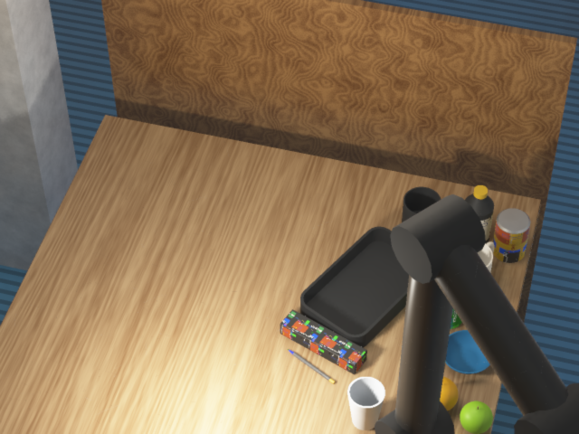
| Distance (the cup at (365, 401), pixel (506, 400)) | 1.12 m |
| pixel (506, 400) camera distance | 4.07 m |
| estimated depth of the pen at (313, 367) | 3.12 m |
